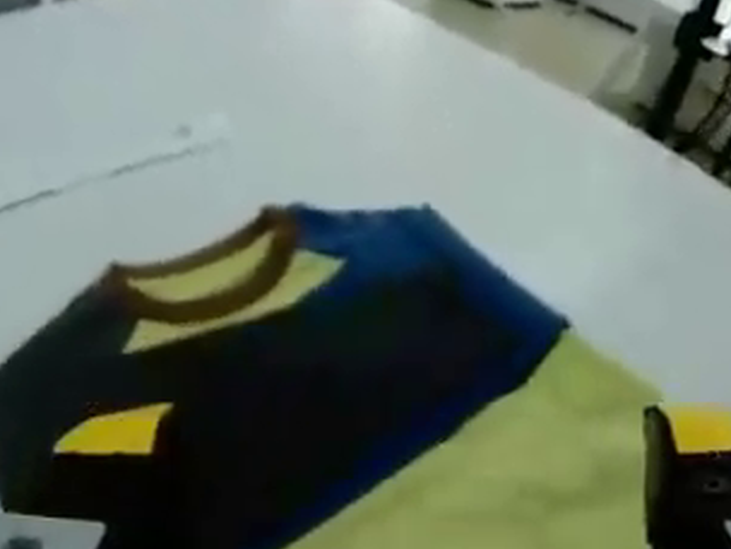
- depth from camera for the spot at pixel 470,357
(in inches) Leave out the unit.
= 11.3
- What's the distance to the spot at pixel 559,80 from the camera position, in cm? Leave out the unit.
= 260.5
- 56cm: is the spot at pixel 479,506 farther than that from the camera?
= No.
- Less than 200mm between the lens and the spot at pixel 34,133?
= No.
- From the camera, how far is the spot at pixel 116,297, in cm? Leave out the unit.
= 28.9
